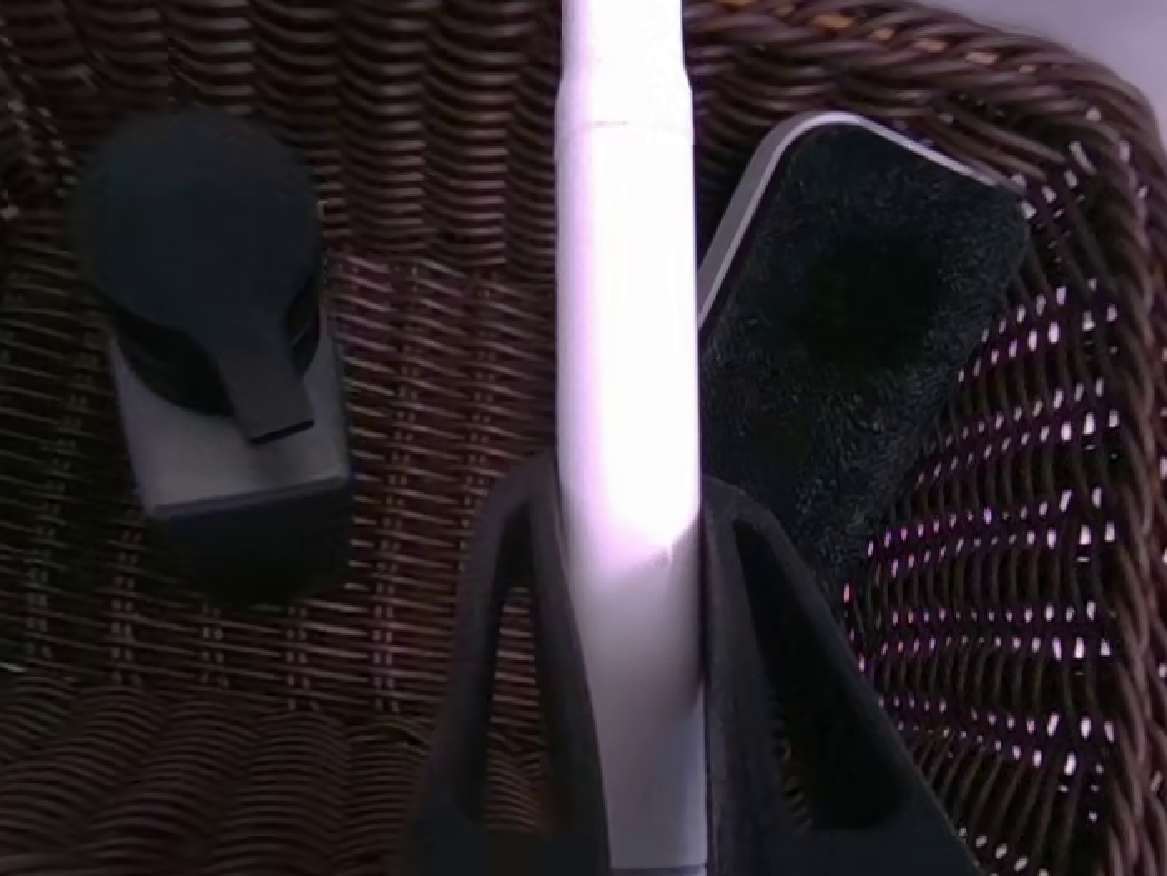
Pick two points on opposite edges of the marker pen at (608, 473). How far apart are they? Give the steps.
Physical size ≈ 2.0 cm
Edges: (559, 475), (698, 472)
Size in pixels = √((698 - 559)² + (475 - 472)²) = 139 px
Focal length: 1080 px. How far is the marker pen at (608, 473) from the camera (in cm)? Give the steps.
Distance = focal length × physical size / size in pixels = 1080 × 2.0 / 139 = 15.5 cm
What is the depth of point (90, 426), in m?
0.276
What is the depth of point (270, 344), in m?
0.152
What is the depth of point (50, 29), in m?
0.236
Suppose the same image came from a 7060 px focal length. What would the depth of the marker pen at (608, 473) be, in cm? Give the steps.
Distance = focal length × physical size / size in pixels = 7060 × 2.0 / 139 = 101.6 cm
